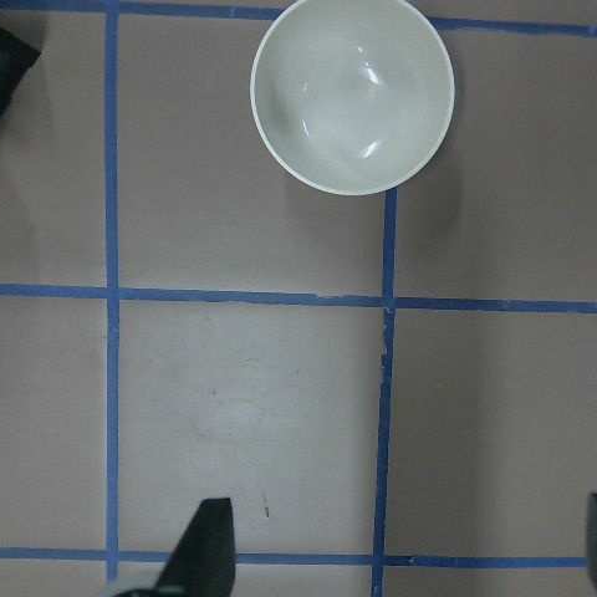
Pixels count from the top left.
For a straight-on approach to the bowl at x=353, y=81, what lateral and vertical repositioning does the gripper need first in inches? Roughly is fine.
1 left, 8 up
